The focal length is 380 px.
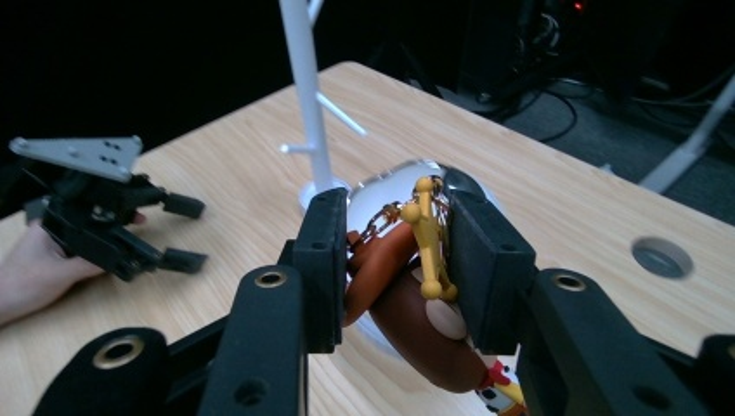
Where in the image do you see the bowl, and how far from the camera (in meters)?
[373,186], 0.314 meters

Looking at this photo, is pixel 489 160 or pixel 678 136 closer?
pixel 489 160

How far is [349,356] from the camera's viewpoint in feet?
1.001

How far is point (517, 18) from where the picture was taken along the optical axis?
1282 mm

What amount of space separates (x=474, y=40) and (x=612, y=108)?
70.0 centimetres

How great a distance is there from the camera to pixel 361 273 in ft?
0.318

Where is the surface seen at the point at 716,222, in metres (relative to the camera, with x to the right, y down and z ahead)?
(0.346, 0.015, 0.370)

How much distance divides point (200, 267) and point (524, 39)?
153.3 cm

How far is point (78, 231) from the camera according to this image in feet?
0.984

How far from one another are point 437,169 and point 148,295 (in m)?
0.295

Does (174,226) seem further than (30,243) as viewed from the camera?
Yes

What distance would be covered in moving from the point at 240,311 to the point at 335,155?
1.438ft

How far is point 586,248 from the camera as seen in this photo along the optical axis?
35.9 centimetres

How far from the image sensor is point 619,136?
4.785ft

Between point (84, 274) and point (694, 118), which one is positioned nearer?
point (84, 274)

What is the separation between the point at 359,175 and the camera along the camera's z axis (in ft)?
1.501

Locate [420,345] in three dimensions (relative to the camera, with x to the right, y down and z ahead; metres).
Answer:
(0.014, 0.035, 0.095)

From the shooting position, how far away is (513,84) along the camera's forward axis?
5.071 ft
